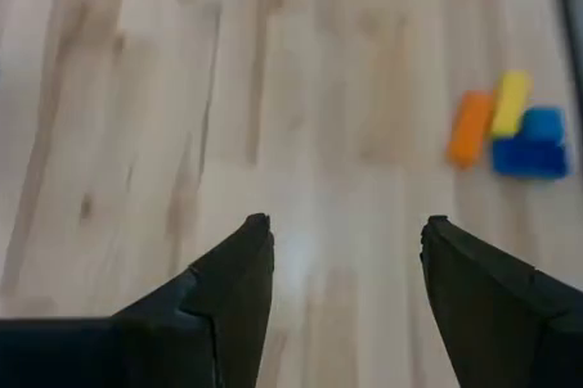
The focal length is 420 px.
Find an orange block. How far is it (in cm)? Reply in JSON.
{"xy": [475, 116], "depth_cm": 38.7}
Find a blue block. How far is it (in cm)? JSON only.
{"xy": [527, 158], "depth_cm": 37.2}
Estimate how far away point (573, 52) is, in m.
0.45
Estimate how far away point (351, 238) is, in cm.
34.7
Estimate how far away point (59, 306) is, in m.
0.30
